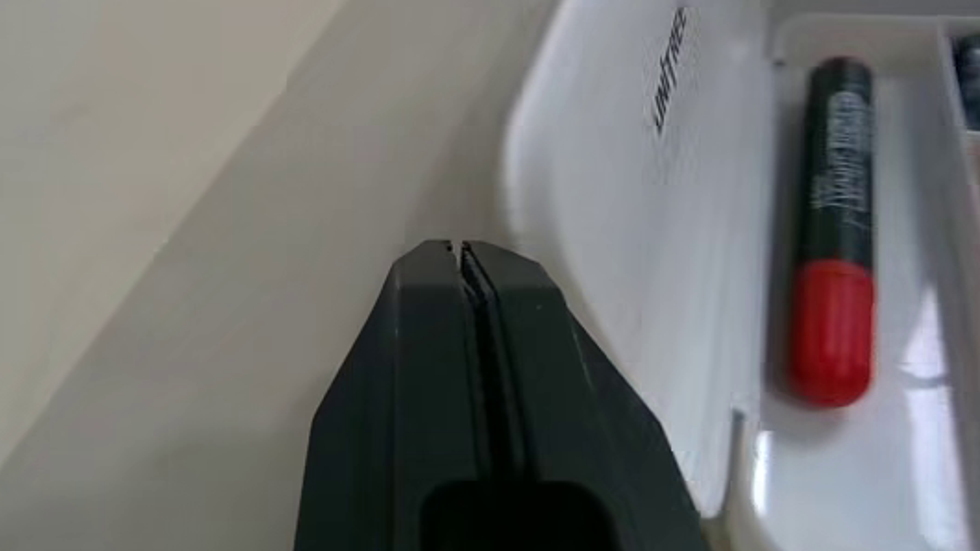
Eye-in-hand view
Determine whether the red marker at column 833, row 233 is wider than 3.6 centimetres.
no
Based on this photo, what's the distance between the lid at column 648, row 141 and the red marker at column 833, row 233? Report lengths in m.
0.058 metres
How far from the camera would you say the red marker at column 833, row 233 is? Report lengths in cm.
17.0 centimetres
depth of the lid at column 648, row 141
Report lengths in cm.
14.9 centimetres
